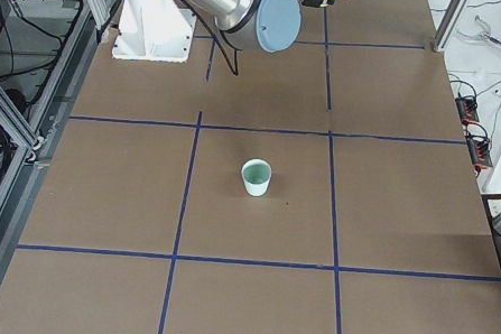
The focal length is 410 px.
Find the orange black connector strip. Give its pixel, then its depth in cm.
(479, 148), 128.1 cm
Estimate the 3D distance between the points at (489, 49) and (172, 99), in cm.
122.3
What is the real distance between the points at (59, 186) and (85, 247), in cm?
20.0
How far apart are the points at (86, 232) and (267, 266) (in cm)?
46.8
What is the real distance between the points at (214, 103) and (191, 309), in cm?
61.7
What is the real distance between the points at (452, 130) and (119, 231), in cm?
99.4
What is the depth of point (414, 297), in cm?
96.7
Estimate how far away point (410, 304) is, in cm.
95.8
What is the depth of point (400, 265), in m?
1.010
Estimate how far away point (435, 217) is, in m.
1.082
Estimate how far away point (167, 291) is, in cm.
97.6
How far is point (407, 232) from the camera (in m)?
1.060
